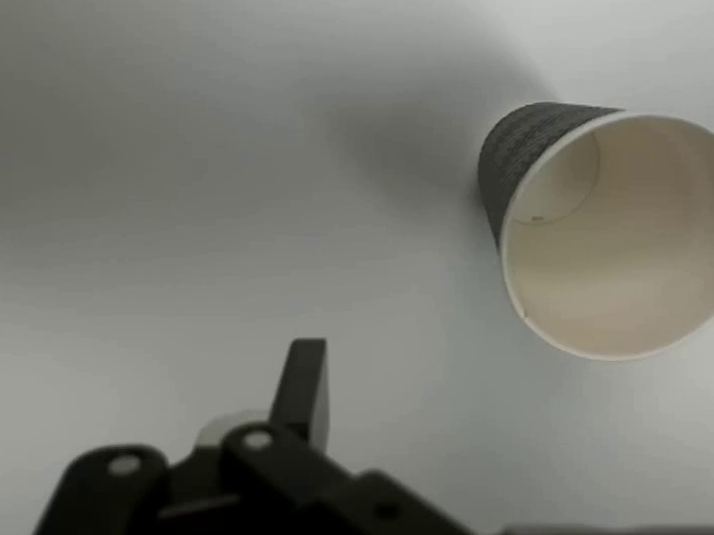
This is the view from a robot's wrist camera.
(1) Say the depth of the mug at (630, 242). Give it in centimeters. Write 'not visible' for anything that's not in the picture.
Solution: Looks like 32 cm.
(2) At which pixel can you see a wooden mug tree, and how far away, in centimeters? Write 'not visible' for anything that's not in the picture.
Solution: not visible
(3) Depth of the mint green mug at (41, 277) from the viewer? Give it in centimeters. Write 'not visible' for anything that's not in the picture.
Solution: not visible
